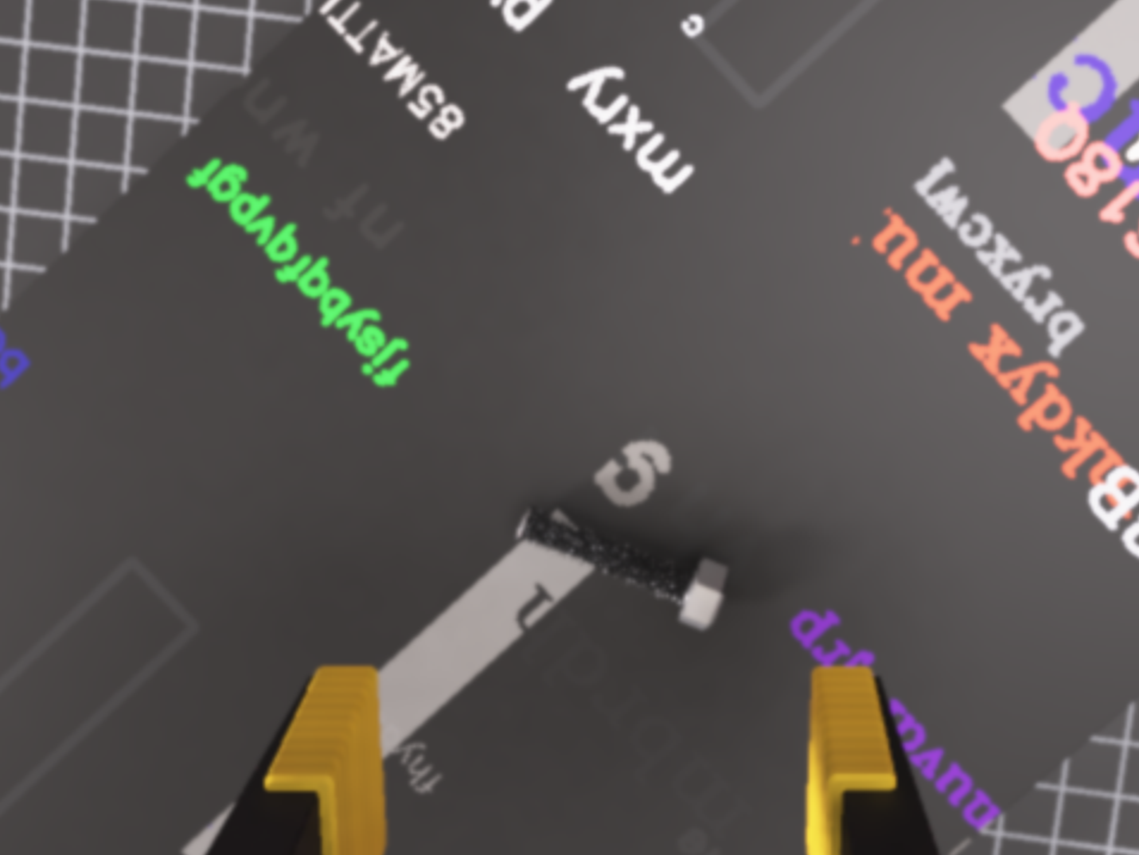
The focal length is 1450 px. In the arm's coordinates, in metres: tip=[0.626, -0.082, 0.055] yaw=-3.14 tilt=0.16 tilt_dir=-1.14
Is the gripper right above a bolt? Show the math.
Bolt: at (633, 564)
Going straight down, the gripper lands at: (644, 597)
Error right in the picture ≈ -0.001 m
Error up in the picture ≈ 0.007 m
Picture right, in the arm's axes = (cos(yaw), sin(yaw)) = (cos(-3.14), sin(-3.14)) = (-1.000, -0.002)
Picture up, in the arm's axes = (-sin(yaw), cos(yaw)) = (0.002, -1.000)
Move = error right × picture right + error up × picture up = -0.001 × (-1.000, -0.002) + 0.007 × (0.002, -1.000) = (0.001, -0.007) m
New position = tip + move = (0.626, -0.082) + (0.001, -0.007) = (0.627, -0.089) m
Distance to move = √(0.001² + (-0.007)²) = 0.007 m
Lined up (within 0.02 m)? 0.007 < 0.02, so yes
